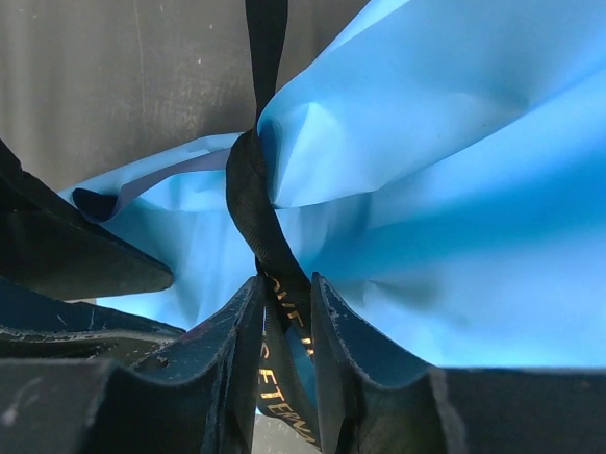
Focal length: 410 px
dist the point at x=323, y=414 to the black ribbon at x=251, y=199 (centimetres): 6.7
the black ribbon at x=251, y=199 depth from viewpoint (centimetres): 13.2
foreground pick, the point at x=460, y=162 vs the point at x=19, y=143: point at x=460, y=162
